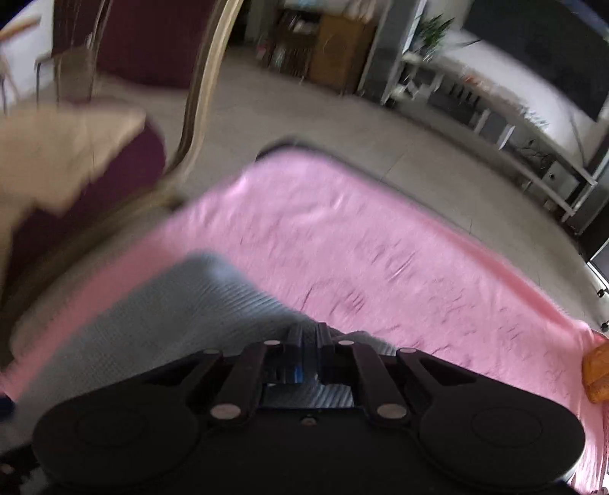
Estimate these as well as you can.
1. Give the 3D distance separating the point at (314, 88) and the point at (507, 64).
I'd say 1.48m.
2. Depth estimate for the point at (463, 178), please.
Roughly 1.46m.
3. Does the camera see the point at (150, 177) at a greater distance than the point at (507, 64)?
No.
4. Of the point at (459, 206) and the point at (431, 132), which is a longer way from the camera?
I'd go with the point at (431, 132).
